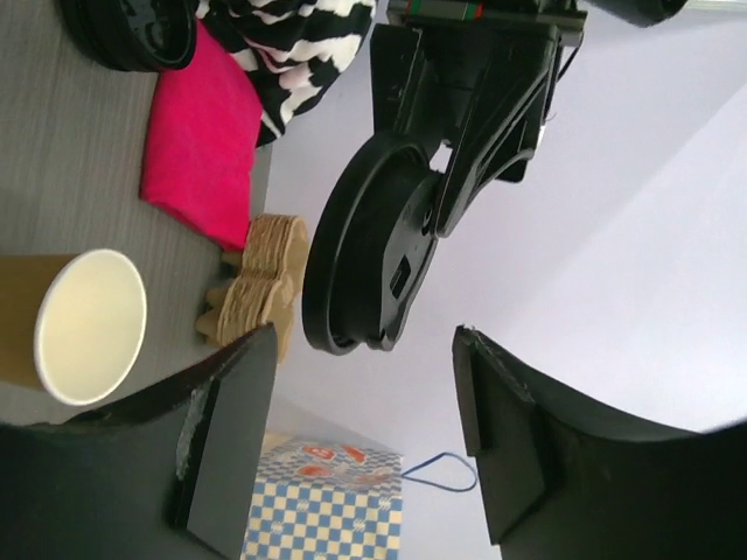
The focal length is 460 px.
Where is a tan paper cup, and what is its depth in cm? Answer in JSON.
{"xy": [74, 309], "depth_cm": 28.1}
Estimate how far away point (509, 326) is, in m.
0.735
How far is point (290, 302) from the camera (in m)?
0.648
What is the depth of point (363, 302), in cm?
15.0
